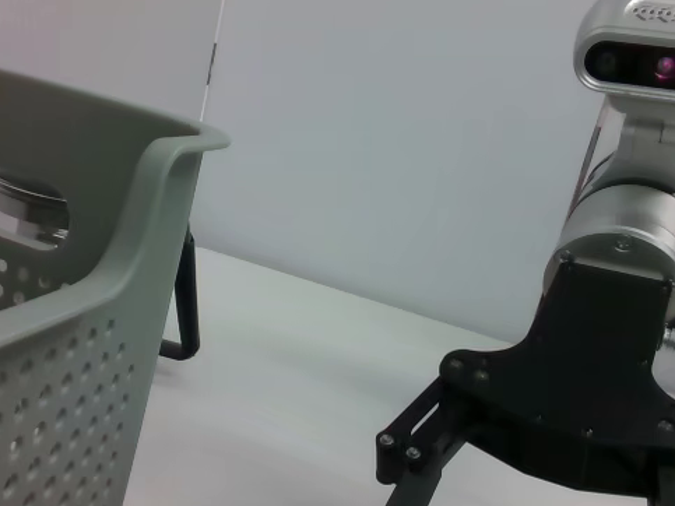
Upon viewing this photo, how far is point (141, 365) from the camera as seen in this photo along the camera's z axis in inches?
10.64

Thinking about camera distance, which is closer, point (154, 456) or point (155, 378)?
point (154, 456)

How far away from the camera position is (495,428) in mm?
314

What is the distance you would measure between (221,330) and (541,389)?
0.39 m

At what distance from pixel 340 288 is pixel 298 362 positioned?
0.822 ft

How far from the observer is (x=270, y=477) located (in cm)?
45.8

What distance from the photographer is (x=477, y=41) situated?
80.6 cm

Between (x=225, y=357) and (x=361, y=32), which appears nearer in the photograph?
(x=225, y=357)

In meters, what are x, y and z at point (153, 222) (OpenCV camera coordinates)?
(-0.049, -0.008, 0.227)

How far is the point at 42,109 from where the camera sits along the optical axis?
12.50 inches

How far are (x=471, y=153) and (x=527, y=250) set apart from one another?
0.11 metres

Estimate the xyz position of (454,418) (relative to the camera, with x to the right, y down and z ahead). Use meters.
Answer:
(0.043, 0.061, 0.315)

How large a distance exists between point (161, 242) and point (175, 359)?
34.7cm

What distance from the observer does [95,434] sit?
0.25 m

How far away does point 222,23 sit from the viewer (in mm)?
876

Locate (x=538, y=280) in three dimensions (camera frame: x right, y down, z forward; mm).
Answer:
(192, 26, 820)

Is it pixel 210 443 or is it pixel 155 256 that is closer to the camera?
pixel 155 256

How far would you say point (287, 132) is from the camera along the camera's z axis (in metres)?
0.87

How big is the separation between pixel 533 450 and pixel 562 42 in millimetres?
562

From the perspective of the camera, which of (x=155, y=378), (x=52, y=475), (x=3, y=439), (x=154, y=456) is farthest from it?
(x=155, y=378)

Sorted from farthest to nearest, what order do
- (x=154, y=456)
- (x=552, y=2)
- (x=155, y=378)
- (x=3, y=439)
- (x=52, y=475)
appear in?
(x=552, y=2) > (x=155, y=378) > (x=154, y=456) > (x=52, y=475) > (x=3, y=439)

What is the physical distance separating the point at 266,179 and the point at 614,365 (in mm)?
622

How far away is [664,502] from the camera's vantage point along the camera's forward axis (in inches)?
10.86
